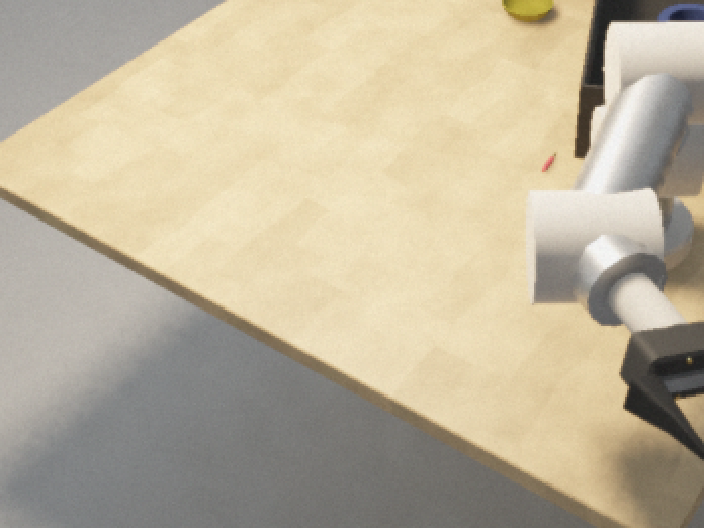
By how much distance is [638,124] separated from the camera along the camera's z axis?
103.7 centimetres

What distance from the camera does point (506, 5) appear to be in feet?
5.676

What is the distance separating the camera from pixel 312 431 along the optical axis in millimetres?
2074

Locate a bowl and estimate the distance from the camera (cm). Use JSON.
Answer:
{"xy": [526, 5], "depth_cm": 174.3}

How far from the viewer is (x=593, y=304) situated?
0.962m

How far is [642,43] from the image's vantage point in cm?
107.3

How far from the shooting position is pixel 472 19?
5.679ft

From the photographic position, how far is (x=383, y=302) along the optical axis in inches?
50.99
